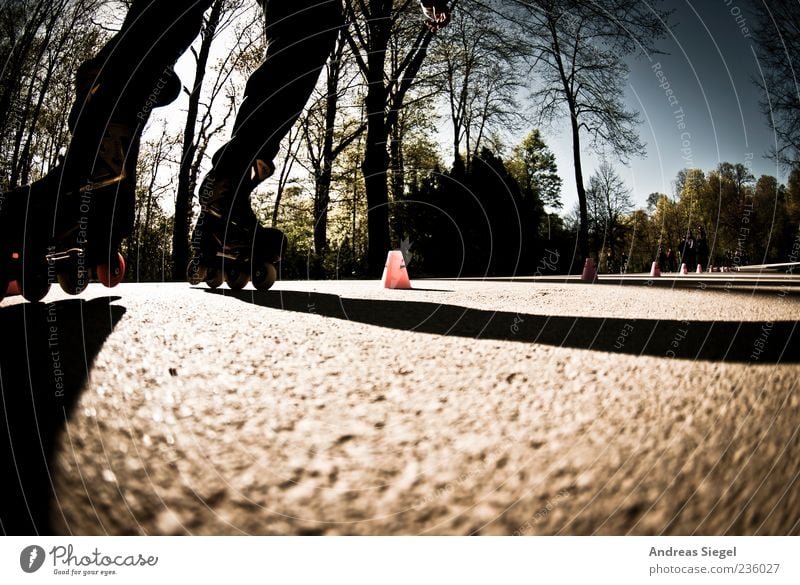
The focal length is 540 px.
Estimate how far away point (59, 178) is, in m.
1.18
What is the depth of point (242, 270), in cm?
163.9
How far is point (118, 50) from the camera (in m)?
1.22
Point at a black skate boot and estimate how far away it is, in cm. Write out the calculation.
Position in the image: (233, 233)
Edges: (231, 172), (236, 289)
Span in pixels = √((236 - 231)² + (289 - 172)²) = 117 px
Real span ≈ 34.0 cm
Depth = focal length · real span / span in pixels = 540 · 34.0 / 117 = 156.9 cm
